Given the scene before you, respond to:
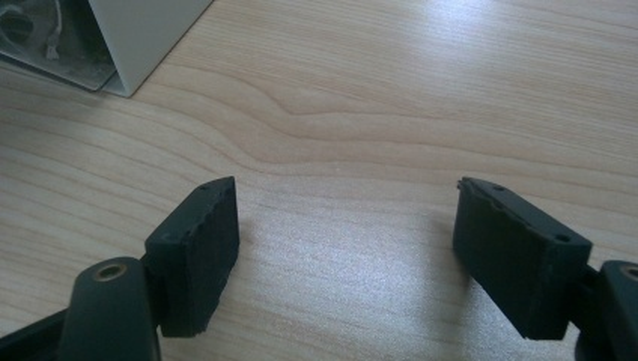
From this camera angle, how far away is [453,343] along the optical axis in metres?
0.095

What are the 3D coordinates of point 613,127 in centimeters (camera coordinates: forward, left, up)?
(13.2, -12.0, 2.2)

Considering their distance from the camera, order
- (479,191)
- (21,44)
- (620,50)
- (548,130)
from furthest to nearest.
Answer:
(620,50)
(548,130)
(21,44)
(479,191)

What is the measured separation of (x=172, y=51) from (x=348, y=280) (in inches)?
5.12

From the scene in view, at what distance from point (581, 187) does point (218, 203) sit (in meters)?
0.128

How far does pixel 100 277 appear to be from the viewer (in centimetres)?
6.1

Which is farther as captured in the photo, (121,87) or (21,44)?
(121,87)

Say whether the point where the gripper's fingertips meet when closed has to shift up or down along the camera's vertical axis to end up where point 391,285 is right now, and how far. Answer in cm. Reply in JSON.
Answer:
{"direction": "down", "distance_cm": 2.7}

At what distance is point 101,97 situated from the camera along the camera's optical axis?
139 mm

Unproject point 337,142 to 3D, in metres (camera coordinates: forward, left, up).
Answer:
(0.129, -0.008, 0.015)

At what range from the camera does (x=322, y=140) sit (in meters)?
0.129

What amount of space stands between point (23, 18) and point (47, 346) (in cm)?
10.4

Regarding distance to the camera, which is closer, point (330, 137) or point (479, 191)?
point (479, 191)

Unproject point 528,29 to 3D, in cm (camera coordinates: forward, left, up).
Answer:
(16.0, -10.4, 7.4)

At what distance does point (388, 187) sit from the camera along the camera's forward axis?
11.9 cm

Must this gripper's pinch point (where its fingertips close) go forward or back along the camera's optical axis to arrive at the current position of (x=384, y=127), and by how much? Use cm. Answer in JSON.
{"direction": "forward", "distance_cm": 2.0}

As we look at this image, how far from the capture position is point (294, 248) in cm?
10.8

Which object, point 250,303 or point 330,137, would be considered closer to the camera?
point 250,303

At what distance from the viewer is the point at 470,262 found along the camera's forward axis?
0.296 ft

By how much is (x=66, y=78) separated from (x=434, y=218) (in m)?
0.147

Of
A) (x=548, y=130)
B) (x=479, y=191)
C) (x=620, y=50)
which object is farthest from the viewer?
(x=620, y=50)

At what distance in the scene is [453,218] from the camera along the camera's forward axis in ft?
0.373

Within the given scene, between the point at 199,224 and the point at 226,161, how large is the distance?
5.8 centimetres

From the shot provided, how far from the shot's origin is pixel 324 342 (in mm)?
95

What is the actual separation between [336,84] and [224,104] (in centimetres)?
4.8

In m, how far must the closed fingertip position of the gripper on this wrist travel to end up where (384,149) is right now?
0.029

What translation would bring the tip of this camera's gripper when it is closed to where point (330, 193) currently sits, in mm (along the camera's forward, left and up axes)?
(6, 5, 2)
